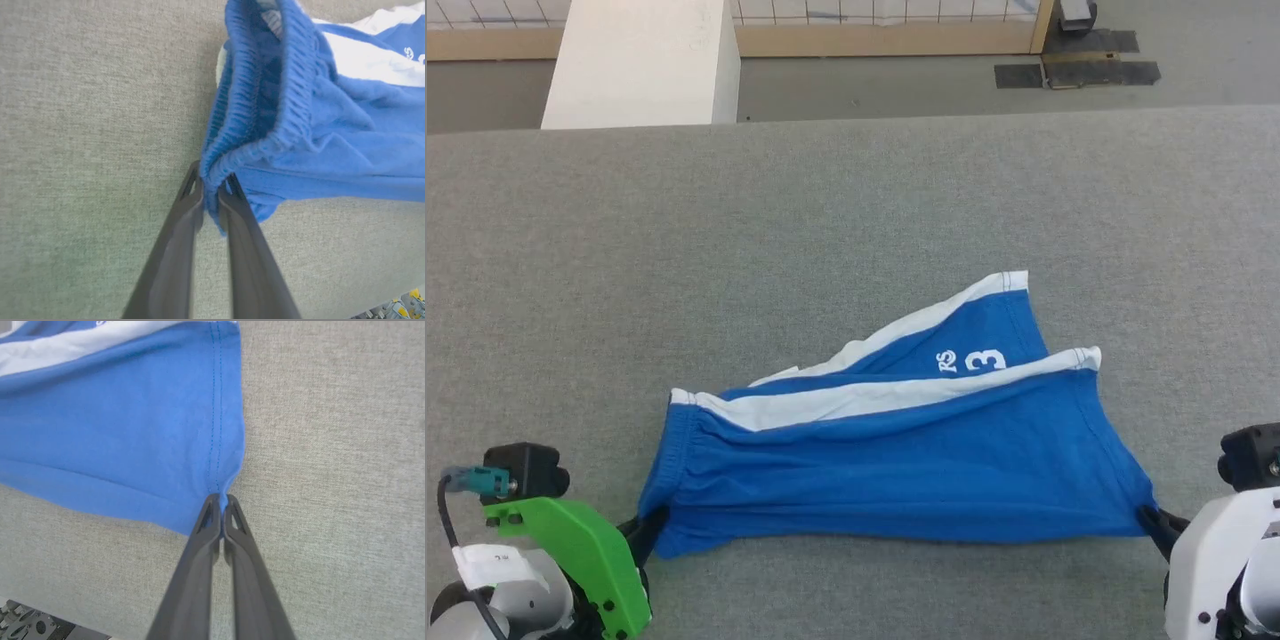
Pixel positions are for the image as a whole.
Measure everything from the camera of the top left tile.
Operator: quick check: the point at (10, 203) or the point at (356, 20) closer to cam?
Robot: the point at (10, 203)
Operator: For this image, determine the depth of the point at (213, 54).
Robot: 125 mm
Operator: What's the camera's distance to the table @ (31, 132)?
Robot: 93 mm
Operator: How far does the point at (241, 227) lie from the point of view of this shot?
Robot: 71 mm
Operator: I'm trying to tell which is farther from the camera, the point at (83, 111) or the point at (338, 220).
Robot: the point at (338, 220)
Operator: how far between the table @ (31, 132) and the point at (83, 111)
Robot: 24 mm
